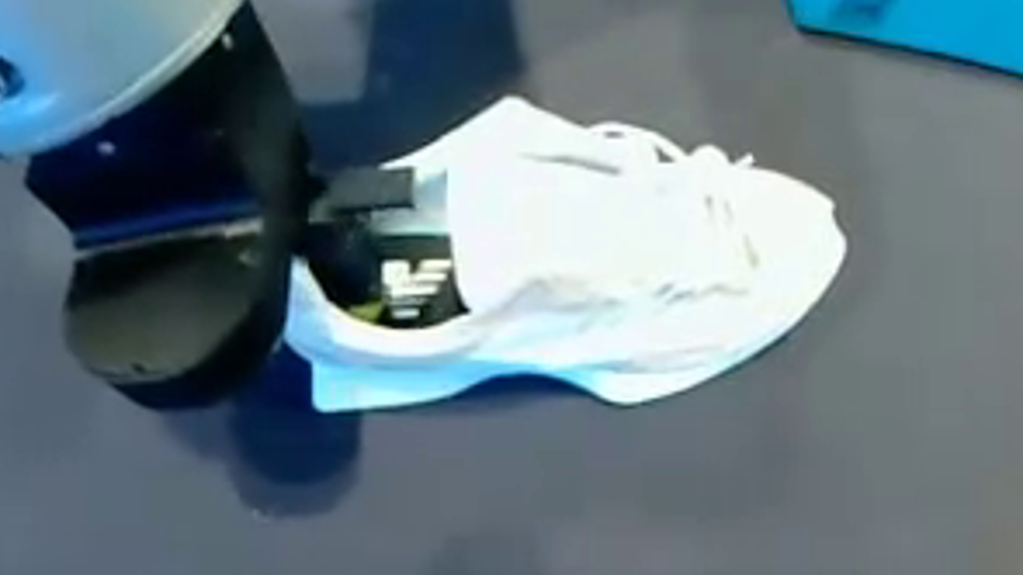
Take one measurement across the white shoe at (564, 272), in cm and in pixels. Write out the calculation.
Real span ≈ 11.8 cm
Edges: (560, 118), (567, 381)
Apparent span = √((567 − 560)² + (381 − 118)²) = 263 px
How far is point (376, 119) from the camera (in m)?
0.413
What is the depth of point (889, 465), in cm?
36.9
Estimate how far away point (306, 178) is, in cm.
23.9
